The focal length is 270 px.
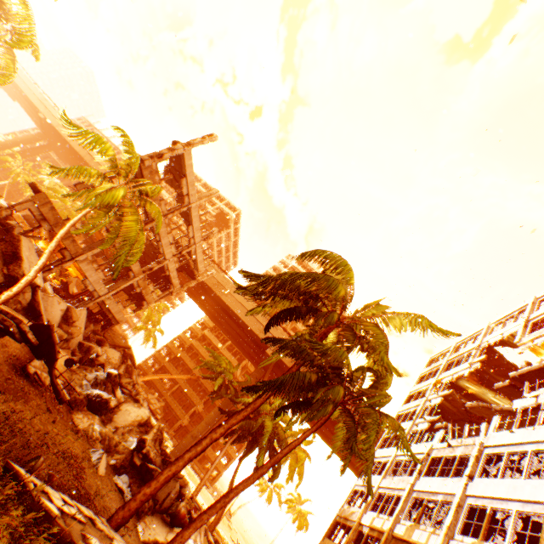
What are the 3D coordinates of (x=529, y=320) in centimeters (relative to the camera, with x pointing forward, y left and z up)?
(2167, -2055, -389)

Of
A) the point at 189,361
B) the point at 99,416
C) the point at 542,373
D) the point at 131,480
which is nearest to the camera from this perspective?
the point at 131,480

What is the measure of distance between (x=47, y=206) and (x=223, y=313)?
97.4 feet

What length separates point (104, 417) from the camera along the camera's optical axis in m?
13.8

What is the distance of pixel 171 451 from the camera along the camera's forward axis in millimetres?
31234

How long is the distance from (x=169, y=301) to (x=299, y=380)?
74339 millimetres

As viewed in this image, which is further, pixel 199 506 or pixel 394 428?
pixel 199 506

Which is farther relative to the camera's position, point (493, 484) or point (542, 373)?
point (542, 373)

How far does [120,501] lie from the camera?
33.1 ft

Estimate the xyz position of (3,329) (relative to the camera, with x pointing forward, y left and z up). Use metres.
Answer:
(10.29, 10.14, -2.17)

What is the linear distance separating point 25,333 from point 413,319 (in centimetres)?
1442

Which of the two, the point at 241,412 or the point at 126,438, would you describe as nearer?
the point at 241,412

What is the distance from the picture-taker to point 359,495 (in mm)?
24312

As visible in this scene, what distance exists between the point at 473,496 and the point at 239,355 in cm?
4246

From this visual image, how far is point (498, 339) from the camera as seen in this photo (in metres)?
23.7

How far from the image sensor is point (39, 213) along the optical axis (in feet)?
49.2

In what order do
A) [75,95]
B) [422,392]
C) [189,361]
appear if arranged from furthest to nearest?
[189,361] → [422,392] → [75,95]

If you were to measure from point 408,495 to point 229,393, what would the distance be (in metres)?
17.2

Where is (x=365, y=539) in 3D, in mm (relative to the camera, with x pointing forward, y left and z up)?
(18859, -6453, -18535)

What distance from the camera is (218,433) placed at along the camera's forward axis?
924 cm

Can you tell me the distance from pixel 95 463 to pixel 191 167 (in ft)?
59.7

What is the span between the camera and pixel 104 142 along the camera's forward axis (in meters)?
11.2

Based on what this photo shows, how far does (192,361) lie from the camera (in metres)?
50.7
